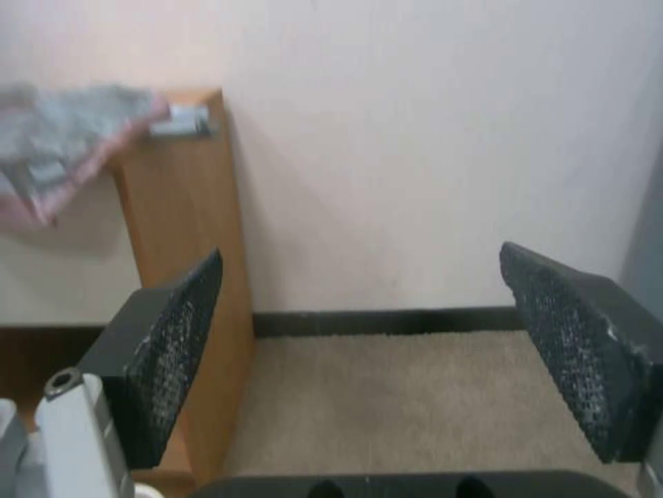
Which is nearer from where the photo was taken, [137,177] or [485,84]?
[137,177]

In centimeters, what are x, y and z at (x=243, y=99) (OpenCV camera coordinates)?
(-17.0, -21.2, 63.1)

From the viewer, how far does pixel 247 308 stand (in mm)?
771

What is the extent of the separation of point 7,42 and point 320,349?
75.1 centimetres

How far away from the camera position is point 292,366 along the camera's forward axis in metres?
0.762

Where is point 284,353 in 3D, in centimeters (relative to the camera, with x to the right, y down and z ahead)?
(-11.6, 18.6, 79.3)

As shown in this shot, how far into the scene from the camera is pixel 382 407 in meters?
0.690

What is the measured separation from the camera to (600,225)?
722 mm

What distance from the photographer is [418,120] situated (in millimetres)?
629

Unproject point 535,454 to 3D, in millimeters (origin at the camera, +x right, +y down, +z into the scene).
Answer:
(383, 291, 628)

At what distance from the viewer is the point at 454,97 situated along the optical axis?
60.8 cm

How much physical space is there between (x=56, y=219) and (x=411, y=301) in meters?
0.680

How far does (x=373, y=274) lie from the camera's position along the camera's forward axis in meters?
0.785

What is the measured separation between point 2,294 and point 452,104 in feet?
2.312

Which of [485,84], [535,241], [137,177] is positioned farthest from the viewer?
[535,241]

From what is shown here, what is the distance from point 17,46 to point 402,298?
855 millimetres

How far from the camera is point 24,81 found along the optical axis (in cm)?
62.6

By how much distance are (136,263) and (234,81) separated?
0.341m

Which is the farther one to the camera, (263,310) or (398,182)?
(263,310)

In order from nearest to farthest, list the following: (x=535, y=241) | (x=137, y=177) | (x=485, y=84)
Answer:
(x=137, y=177) → (x=485, y=84) → (x=535, y=241)

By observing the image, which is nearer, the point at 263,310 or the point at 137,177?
the point at 137,177

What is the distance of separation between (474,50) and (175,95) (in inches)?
20.79

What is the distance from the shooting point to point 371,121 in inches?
25.05
